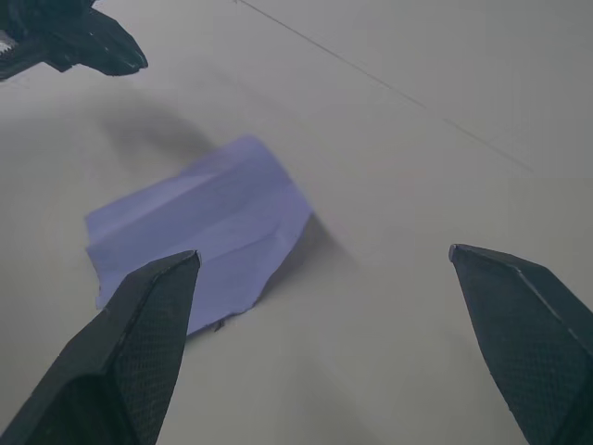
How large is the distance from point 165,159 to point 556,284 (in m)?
0.253

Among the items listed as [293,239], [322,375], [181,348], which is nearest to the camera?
[181,348]

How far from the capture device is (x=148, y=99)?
12.57 inches

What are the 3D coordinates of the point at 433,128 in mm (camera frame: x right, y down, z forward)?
(94, -63, 250)

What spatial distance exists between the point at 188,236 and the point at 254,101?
13.3 centimetres

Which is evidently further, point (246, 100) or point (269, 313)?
point (246, 100)

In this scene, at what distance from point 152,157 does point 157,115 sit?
0.053 m

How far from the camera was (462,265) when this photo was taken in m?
0.096

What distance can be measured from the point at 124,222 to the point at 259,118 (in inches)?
4.93

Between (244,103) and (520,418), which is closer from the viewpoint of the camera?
(520,418)

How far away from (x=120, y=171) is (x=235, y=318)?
0.501 feet

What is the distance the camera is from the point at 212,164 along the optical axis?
25.8cm

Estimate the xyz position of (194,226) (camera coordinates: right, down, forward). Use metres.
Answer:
(-0.065, 0.004, 0.229)

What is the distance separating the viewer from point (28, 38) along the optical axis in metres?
0.224

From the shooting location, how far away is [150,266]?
0.086 metres

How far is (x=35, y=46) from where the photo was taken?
0.226 m

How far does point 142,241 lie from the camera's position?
8.88 inches

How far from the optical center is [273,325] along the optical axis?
0.587 feet

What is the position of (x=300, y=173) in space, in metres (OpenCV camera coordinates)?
(0.003, -0.030, 0.241)

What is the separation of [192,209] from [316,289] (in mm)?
101

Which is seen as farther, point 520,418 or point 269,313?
point 269,313

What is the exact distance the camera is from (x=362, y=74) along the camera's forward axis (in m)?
0.300

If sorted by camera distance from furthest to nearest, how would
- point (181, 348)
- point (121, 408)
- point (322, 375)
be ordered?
1. point (322, 375)
2. point (181, 348)
3. point (121, 408)
